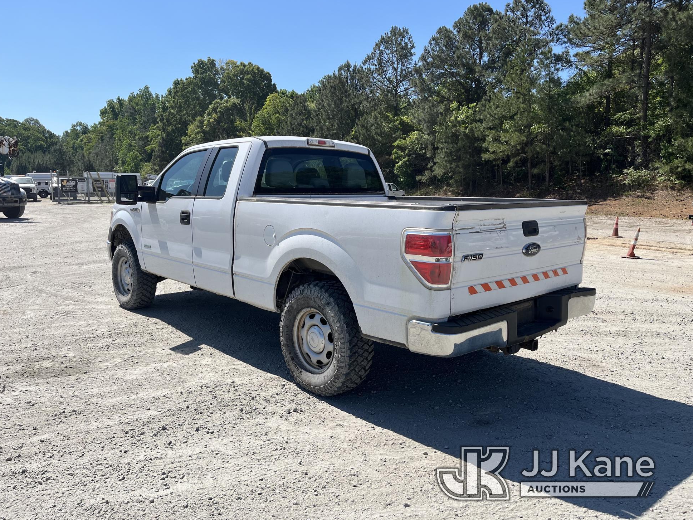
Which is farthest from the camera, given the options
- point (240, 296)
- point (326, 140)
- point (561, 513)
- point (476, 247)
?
point (326, 140)

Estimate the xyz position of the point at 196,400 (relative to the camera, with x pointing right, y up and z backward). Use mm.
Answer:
(-1183, -1109, -4158)

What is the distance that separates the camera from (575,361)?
512cm

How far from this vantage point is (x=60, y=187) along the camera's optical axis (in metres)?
41.9

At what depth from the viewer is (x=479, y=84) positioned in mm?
43421

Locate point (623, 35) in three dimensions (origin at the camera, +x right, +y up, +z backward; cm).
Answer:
(1538, 1244, -2933)

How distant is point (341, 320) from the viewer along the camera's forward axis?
152 inches

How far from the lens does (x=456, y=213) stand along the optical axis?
130 inches

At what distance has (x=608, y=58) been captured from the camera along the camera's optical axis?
30.5 m

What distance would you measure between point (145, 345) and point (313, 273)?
2293 millimetres

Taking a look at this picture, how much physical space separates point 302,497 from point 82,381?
265 cm

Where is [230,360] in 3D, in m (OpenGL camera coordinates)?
(-1.11, -0.97, -5.07)

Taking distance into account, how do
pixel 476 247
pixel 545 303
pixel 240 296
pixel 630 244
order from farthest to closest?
1. pixel 630 244
2. pixel 240 296
3. pixel 545 303
4. pixel 476 247

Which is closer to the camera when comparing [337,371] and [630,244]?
[337,371]

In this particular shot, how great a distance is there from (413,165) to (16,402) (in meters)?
43.0

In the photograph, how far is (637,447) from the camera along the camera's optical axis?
345 cm

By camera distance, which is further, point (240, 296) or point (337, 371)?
point (240, 296)

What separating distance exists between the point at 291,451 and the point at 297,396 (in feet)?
2.91

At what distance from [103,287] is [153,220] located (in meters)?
3.08

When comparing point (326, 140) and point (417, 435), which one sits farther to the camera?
point (326, 140)

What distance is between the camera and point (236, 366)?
4909mm

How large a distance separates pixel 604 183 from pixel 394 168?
17790mm

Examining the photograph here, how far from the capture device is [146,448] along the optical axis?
3408 millimetres
